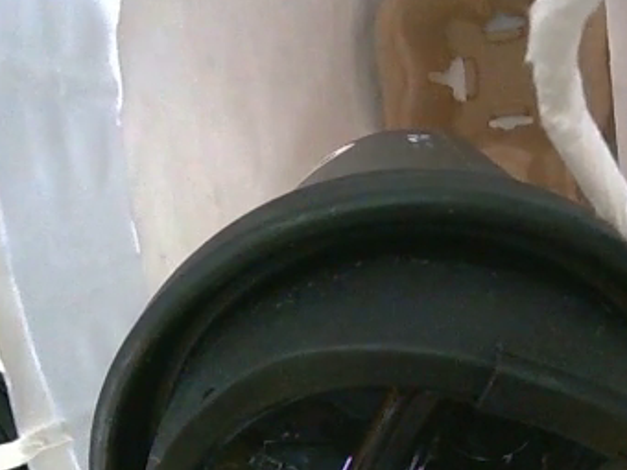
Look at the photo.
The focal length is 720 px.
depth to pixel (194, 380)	8.1 cm
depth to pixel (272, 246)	8.2 cm
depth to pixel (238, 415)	7.3 cm
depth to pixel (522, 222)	7.9 cm
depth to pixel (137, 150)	19.4 cm
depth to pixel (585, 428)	6.7 cm
